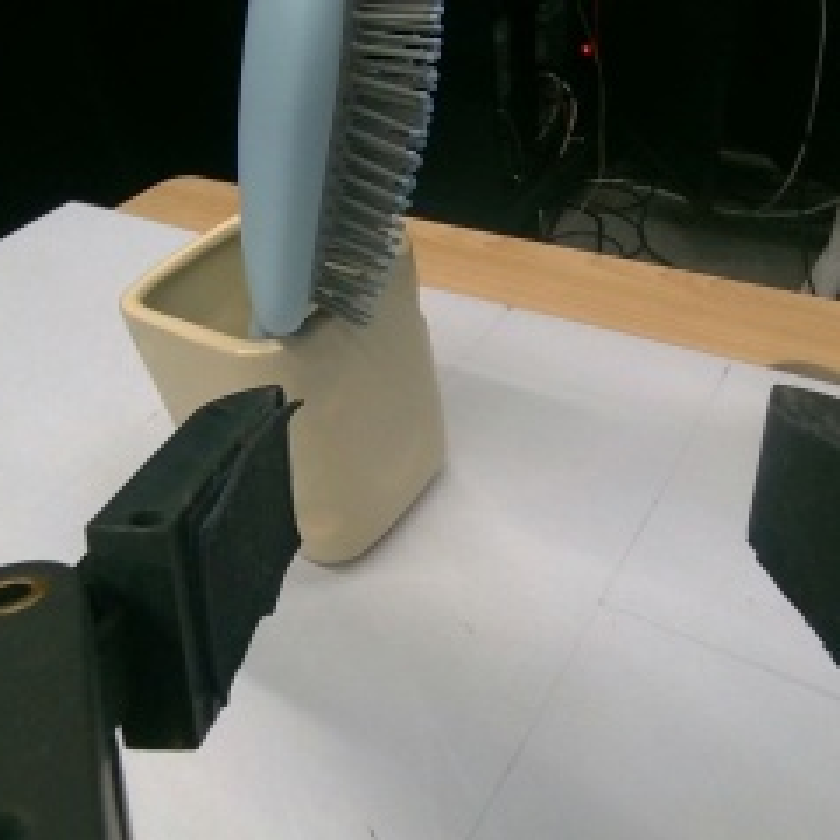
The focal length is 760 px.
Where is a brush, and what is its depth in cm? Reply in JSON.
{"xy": [337, 54], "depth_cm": 15.3}
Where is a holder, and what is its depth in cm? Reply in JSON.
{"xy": [348, 369], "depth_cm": 24.0}
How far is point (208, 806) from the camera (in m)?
0.230
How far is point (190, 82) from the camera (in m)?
1.395
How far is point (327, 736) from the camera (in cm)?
24.3
